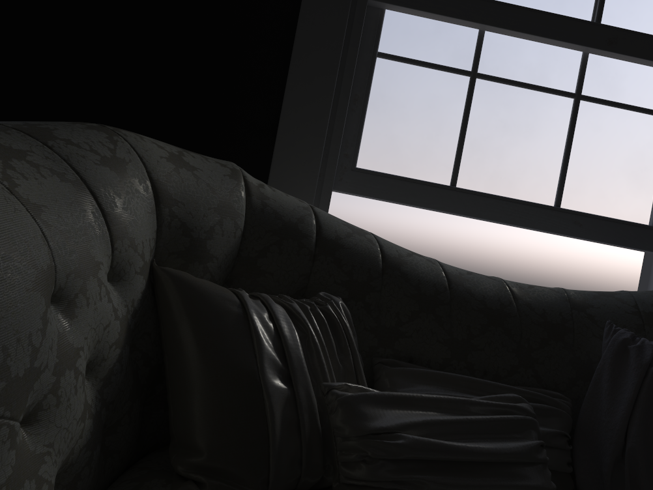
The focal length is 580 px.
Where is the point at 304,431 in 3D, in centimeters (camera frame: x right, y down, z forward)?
(-4, 36, 112)

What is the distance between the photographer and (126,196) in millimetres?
1123

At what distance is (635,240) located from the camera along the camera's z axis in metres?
2.29

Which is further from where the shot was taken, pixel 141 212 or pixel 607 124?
pixel 607 124

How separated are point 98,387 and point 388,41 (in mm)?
1758

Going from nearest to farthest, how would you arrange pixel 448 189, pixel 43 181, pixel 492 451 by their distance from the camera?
pixel 43 181, pixel 492 451, pixel 448 189

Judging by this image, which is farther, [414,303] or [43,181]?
[414,303]

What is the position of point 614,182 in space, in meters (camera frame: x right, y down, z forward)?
(1.15, -0.25, 2.32)

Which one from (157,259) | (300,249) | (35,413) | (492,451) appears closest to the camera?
(35,413)

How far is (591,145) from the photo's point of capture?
7.59 feet

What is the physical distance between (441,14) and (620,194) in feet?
3.30

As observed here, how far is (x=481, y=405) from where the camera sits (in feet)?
4.08

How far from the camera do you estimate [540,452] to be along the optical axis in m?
1.21

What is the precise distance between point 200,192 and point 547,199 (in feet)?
4.93

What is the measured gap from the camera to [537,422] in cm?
128

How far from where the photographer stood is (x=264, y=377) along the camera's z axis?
1113 mm

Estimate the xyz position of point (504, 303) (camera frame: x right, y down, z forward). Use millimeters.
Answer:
(513, 171, 1669)

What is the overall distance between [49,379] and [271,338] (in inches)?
19.2

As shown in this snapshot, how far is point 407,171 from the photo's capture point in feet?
7.43

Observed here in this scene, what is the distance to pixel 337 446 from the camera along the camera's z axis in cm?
108

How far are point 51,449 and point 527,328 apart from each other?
50.0 inches

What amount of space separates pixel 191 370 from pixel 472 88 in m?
1.67

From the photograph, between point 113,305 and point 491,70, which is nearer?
point 113,305
